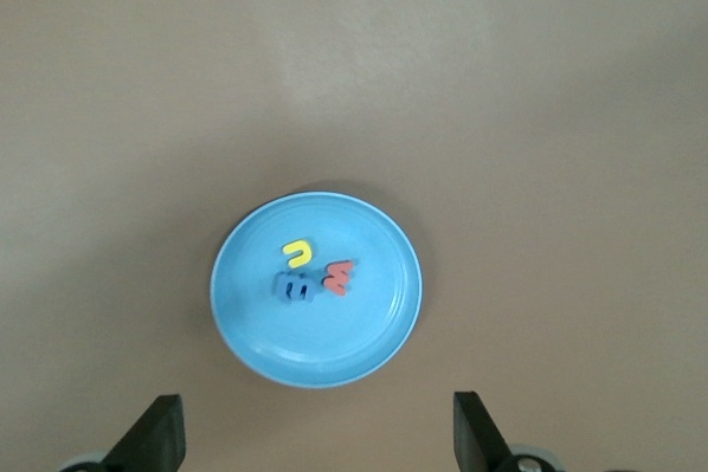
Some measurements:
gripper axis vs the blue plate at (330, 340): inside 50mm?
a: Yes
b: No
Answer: b
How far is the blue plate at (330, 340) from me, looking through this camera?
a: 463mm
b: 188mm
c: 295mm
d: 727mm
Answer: a
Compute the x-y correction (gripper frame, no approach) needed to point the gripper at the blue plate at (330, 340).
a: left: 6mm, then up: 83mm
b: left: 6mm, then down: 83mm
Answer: b
